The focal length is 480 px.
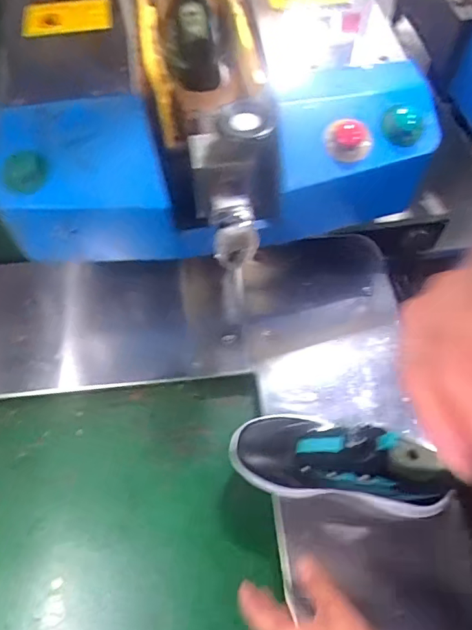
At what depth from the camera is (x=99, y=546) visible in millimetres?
625

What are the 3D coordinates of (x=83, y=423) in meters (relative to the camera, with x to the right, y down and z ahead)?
(-0.219, 0.156, 0.693)

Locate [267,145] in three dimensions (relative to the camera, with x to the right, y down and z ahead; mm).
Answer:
(36, -196, 556)

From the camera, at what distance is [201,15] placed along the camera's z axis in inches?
26.10

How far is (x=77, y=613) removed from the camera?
59.0 cm

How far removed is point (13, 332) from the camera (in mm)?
760

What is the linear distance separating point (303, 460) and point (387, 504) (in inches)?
4.64

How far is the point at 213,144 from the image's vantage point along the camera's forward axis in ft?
1.94

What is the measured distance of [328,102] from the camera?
610 millimetres

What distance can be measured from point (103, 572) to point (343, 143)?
61.4cm

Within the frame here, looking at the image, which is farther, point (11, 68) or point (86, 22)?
point (11, 68)

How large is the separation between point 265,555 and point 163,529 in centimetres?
13.7

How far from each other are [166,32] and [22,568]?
784 mm

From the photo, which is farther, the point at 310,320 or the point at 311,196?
the point at 310,320

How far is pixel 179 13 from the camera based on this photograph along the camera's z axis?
2.240 feet

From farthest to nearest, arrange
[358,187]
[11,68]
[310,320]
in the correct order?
[11,68], [310,320], [358,187]

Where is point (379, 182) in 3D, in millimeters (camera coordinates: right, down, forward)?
(190, -174, 636)

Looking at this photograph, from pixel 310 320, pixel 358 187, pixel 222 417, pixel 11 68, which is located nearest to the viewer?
pixel 358 187

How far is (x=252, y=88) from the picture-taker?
0.68m

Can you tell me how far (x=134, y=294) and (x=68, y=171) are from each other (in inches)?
9.12

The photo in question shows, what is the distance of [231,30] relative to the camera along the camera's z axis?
0.73 metres

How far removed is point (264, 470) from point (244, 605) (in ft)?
0.52
